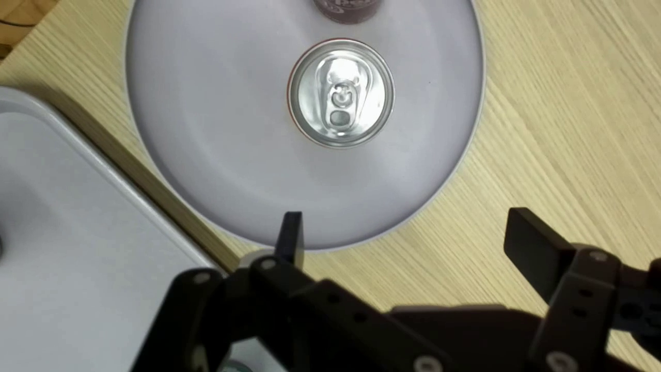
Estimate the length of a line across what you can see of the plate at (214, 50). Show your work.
True size ≈ 26.1 cm
Edges: (136, 124), (476, 124)
Size in pixels = 476 − 136 = 340 px
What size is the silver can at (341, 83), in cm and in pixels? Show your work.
True size ≈ 5.5 cm
Edges: (341, 39), (341, 147)
Size in pixels = 147 − 39 = 108 px
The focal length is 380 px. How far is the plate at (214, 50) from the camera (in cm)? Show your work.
Depth = focal length × true size ÷ size in pixels = 380 × 26.1 ÷ 340 = 29.2 cm
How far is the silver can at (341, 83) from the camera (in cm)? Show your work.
Depth = focal length × true size ÷ size in pixels = 380 × 5.5 ÷ 108 = 19.4 cm
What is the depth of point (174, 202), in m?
0.316
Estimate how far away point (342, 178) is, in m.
0.310
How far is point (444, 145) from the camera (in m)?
0.302
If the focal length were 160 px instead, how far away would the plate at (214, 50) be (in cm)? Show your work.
Depth = focal length × true size ÷ size in pixels = 160 × 26.1 ÷ 340 = 12.3 cm
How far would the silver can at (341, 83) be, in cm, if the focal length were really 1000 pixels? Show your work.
Depth = focal length × true size ÷ size in pixels = 1000 × 5.5 ÷ 108 = 50.9 cm
